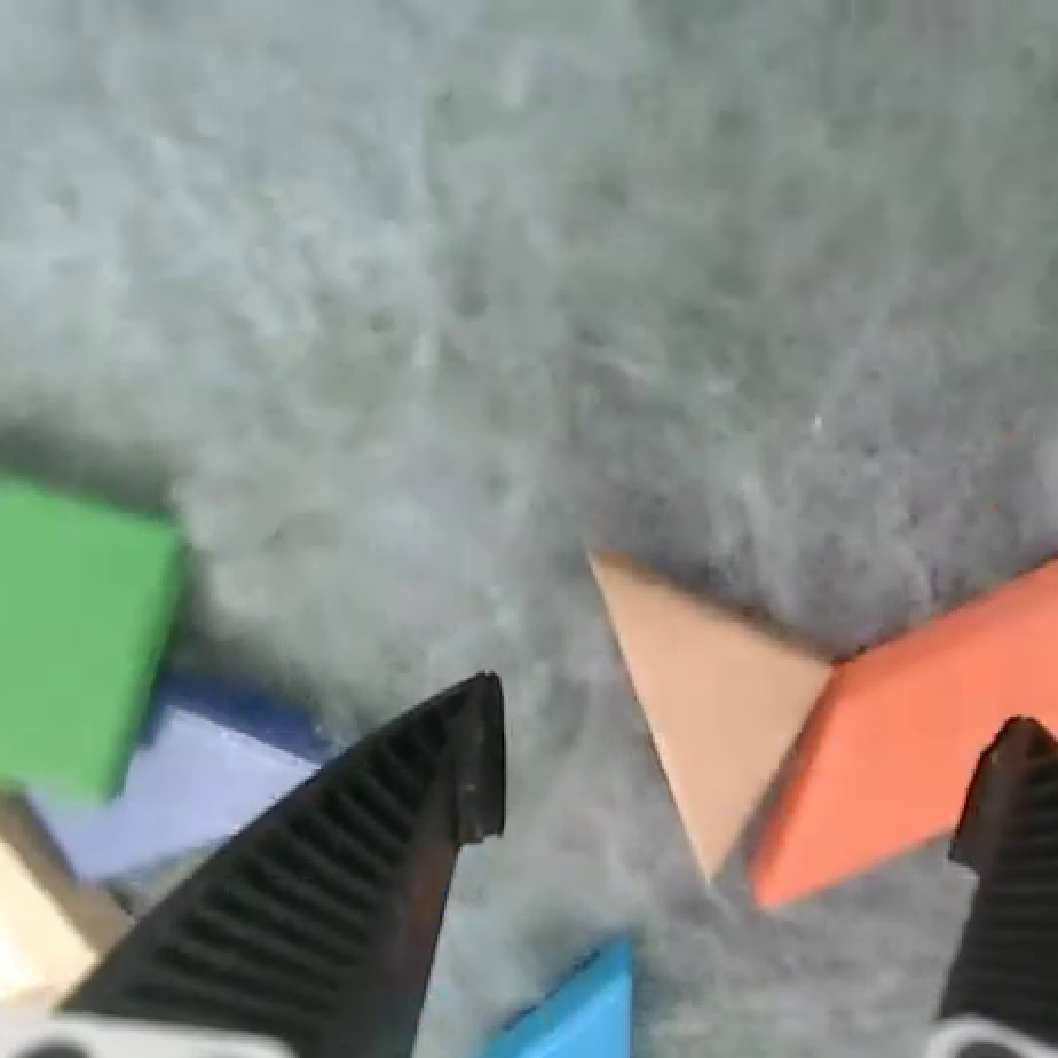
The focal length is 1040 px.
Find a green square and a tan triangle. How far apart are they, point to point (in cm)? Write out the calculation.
Green square: pixel (5, 612), depth ≈ 12.8 cm
Tan triangle: pixel (729, 688), depth ≈ 14.0 cm
Offset in the image plane ≈ 9.2 cm
Depth offset = 14.0 − 12.8 = 1.2 cm
Total distance = √(offset in the image plane² + depth offset²) = √(9.2² + 1.2²) = 9.3 cm
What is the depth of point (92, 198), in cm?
12.6
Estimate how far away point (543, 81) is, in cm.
11.8
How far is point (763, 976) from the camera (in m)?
0.157
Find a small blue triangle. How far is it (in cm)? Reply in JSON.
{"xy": [566, 1052], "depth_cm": 15.6}
